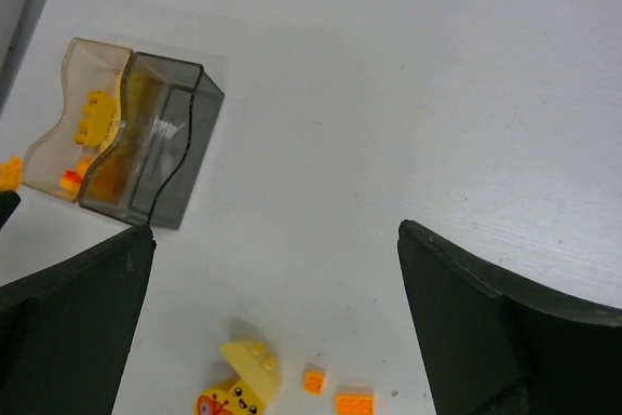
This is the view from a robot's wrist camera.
### Sideways distance, fingertips to the small orange square near (x=314, y=379) (inches)?
right 1.1 in

### Approach-axis distance from fingertips to the small orange square near (x=314, y=379), please. In inches, please.
0.8 in

